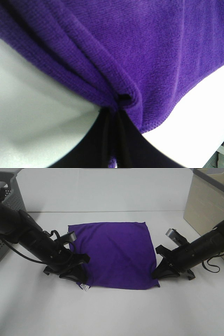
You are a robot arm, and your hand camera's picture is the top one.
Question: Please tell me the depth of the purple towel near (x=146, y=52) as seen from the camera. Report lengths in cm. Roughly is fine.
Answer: Approximately 14cm.

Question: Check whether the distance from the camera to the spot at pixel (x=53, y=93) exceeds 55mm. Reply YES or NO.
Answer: YES.

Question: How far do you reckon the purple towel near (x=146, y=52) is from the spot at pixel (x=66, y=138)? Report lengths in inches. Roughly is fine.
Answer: Approximately 3in.

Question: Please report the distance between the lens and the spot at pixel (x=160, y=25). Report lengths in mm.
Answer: Approximately 140mm.

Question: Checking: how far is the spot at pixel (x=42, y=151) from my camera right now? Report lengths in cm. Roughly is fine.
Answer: Approximately 12cm.

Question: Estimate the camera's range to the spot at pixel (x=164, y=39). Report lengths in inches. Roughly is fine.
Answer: Approximately 6in.

